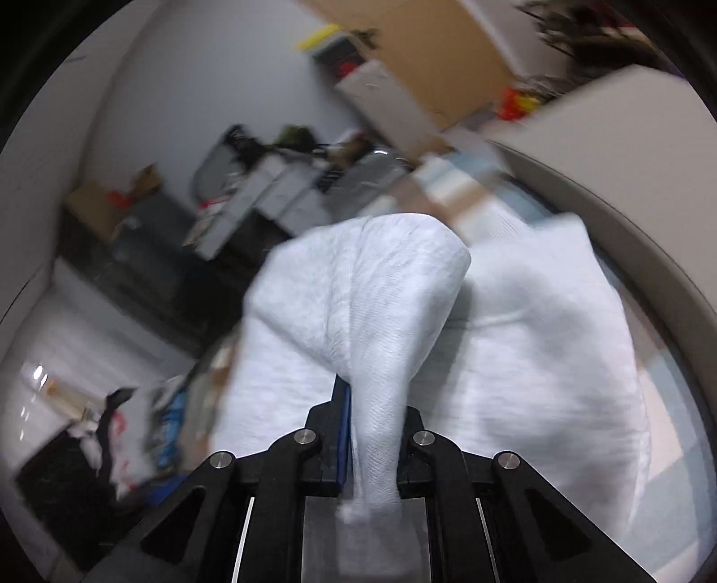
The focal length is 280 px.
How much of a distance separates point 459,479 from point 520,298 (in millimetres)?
108

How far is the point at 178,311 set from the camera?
1.966m

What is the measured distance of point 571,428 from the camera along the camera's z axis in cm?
9.5

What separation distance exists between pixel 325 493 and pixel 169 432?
19.05 inches

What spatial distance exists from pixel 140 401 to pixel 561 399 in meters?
0.612

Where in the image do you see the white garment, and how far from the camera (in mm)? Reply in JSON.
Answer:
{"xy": [516, 337], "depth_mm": 135}

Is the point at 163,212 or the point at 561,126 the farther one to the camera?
the point at 163,212

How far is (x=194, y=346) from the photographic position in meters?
2.279

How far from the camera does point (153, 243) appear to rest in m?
1.511

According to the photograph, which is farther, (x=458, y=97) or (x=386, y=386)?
(x=458, y=97)

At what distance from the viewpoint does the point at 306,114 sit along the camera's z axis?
4.834 feet

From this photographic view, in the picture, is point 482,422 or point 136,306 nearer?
point 482,422

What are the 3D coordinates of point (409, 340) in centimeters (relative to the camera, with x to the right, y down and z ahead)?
(1.6, 1.0, 10.3)

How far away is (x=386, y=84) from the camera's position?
106.0cm

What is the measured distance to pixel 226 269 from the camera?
185.4cm

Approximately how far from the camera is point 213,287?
184.5cm

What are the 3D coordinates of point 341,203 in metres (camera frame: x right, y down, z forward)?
(-0.129, -0.552, 1.335)

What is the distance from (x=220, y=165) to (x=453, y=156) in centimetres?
182.3
